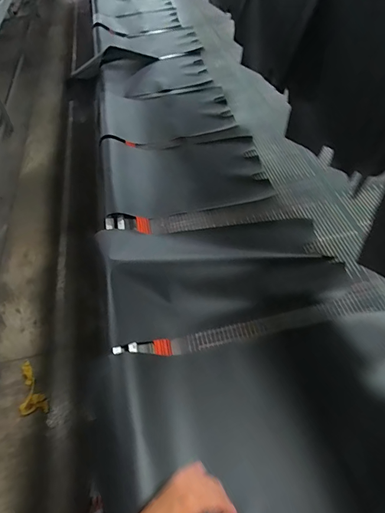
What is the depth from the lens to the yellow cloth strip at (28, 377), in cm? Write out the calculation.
Edges: (27, 360), (34, 412)
Actual span across the line of sight ≈ 22.3 cm
Span in the image = √((34 - 27)² + (412 - 360)²) = 52 px
Focal length ≈ 350 px
Depth = focal length × actual span / span in the image = 350 × 22.3 / 52 = 150.1 cm
